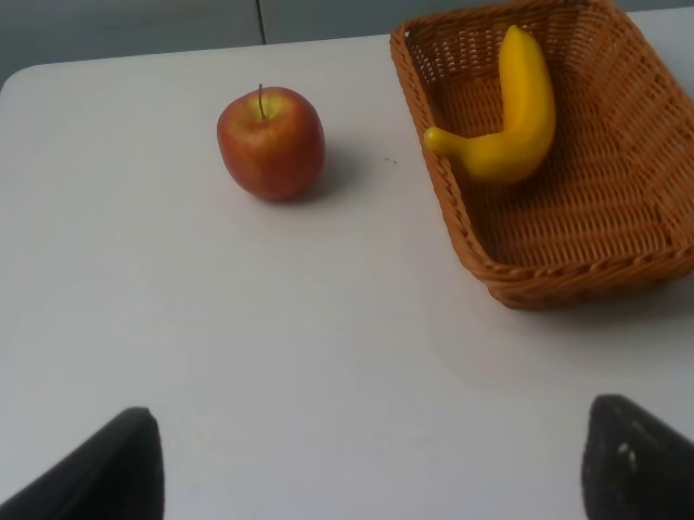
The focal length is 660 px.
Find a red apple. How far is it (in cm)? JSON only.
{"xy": [272, 144], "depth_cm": 46.2}
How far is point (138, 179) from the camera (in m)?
0.530
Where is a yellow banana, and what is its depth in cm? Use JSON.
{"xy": [510, 108], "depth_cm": 49.9}
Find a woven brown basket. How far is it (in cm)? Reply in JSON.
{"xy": [607, 272], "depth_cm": 37.8}
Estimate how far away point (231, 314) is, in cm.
44.8
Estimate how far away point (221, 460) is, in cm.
38.5
